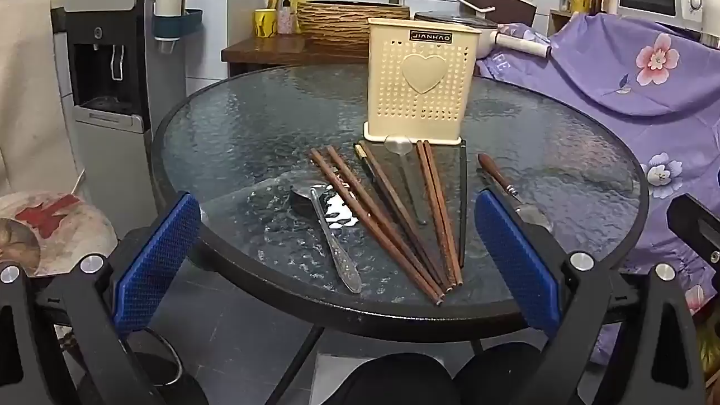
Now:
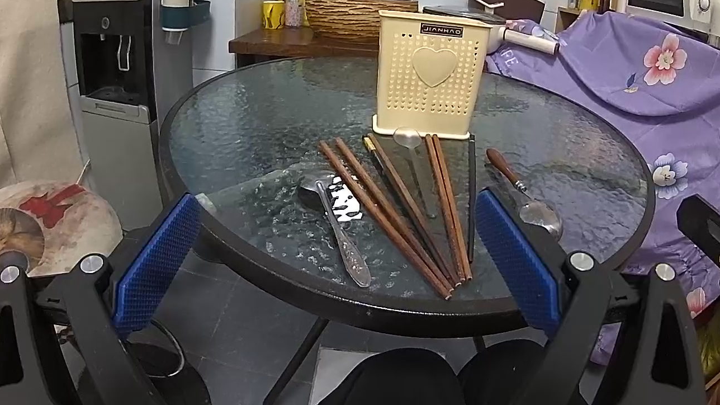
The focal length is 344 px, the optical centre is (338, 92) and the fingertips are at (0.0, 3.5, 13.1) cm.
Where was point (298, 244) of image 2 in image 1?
[290, 252]
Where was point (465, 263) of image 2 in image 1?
[456, 268]
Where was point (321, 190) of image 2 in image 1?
[314, 197]
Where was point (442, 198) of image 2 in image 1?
[433, 204]
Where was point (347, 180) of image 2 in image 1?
[339, 188]
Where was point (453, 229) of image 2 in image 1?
[444, 235]
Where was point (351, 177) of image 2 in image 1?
[342, 185]
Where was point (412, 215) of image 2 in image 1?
[403, 222]
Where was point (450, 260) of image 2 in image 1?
[441, 266]
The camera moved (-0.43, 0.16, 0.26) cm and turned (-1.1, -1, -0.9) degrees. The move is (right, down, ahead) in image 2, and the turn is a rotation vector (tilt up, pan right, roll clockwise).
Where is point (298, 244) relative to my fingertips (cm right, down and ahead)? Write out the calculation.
Match in image 1: (290, 252)
Lens distortion: too large to triangulate
Depth by eye ≈ 24.9 cm
Right of the camera ≈ -3.1 cm
Down from the camera ≈ 11.9 cm
From the fingertips = (right, down, depth) − fingertips = (-3.1, 11.9, 24.9) − (0.0, 3.5, 13.1) = (-3.1, 8.4, 11.8) cm
Would the fingertips close on that exact spot? no
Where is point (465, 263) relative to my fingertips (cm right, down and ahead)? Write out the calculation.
Match in image 1: (456, 268)
Lens distortion: too large to triangulate
Depth by eye ≈ 22.1 cm
Right of the camera ≈ 9.5 cm
Down from the camera ≈ 12.7 cm
From the fingertips = (right, down, depth) − fingertips = (9.5, 12.7, 22.1) − (0.0, 3.5, 13.1) = (9.5, 9.2, 9.0) cm
Would the fingertips close on that exact spot? no
